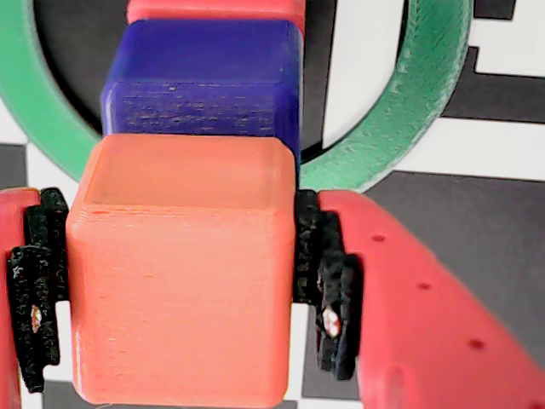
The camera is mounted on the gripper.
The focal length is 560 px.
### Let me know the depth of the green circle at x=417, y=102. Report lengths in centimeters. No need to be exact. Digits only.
20

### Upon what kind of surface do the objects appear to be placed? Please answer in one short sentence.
The objects are on a flat surface with a black-and-white pattern.

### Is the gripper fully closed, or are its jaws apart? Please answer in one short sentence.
The jaws of the gripper are apart, with an orange cube between them.

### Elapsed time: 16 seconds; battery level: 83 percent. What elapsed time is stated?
16 seconds

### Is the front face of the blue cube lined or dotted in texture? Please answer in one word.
Lined

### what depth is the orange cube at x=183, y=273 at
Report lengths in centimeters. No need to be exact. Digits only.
11

